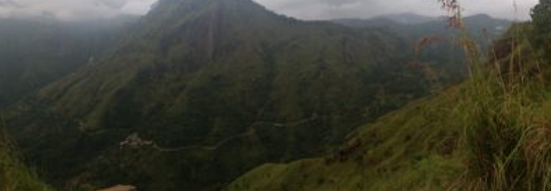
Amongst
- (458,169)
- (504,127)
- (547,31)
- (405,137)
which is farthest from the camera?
(405,137)

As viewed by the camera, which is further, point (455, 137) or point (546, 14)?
point (546, 14)

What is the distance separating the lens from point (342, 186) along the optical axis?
59264 mm

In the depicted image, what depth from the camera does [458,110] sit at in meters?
5.53

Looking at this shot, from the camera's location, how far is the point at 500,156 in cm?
496

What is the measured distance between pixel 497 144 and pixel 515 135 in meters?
0.21

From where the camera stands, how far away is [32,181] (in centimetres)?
740

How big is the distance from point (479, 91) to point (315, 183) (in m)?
71.4

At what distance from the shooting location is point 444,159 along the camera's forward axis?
9928 millimetres

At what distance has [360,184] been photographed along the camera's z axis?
149 feet

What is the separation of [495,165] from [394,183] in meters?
7.00

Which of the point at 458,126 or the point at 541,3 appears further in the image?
the point at 541,3

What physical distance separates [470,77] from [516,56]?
1.22 m

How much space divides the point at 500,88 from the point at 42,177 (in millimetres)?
7099

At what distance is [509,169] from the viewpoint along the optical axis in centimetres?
504

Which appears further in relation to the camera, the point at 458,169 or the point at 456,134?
the point at 458,169

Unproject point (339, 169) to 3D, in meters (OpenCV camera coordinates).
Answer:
(10.15, 11.45, 74.91)

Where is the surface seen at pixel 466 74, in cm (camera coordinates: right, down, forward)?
(228, -25, 562)

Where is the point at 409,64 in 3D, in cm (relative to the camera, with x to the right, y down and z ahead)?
(154, -35, 543)

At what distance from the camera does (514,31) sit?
223 inches

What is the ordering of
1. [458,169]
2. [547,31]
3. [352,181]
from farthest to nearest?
[352,181] → [547,31] → [458,169]

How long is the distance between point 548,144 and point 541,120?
0.33 metres

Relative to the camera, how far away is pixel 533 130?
4844mm
